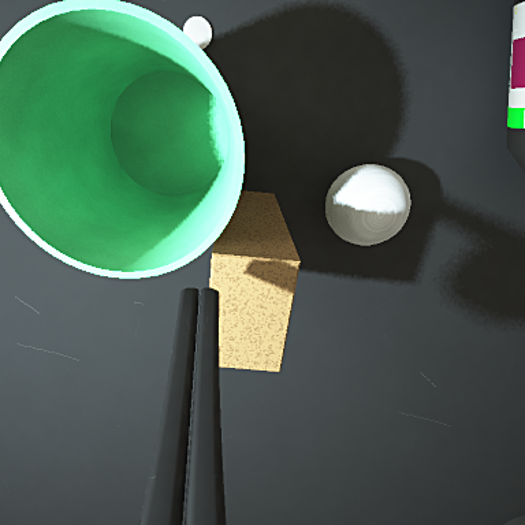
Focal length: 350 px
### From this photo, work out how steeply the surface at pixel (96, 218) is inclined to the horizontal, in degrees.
87 degrees

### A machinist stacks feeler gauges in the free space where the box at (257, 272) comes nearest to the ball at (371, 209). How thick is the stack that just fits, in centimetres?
3.3 centimeters

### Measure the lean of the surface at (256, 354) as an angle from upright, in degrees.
90 degrees

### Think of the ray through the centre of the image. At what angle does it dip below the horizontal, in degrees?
66 degrees

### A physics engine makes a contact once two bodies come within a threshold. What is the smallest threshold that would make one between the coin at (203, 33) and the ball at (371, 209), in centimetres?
12.0 centimeters

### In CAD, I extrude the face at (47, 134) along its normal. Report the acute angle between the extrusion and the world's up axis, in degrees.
87 degrees

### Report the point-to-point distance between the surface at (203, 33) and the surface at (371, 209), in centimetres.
15.3 centimeters

